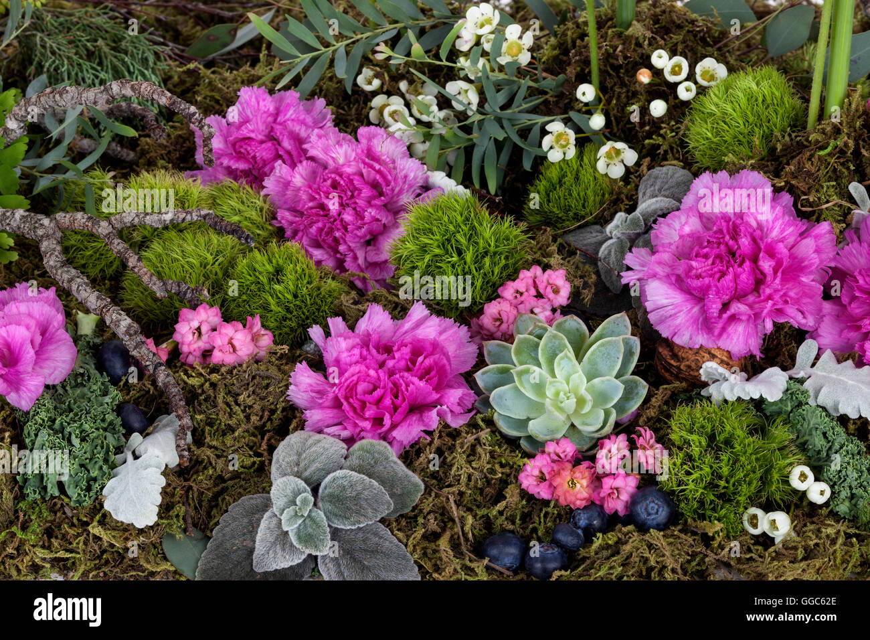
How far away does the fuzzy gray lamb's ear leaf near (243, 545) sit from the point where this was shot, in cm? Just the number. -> 38.2
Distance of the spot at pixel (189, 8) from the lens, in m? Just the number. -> 0.554
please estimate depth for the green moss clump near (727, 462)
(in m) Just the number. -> 0.378
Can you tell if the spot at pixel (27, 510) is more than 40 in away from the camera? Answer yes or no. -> no
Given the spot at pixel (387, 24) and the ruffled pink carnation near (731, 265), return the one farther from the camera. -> spot at pixel (387, 24)
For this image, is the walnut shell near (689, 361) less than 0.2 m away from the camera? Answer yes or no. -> no
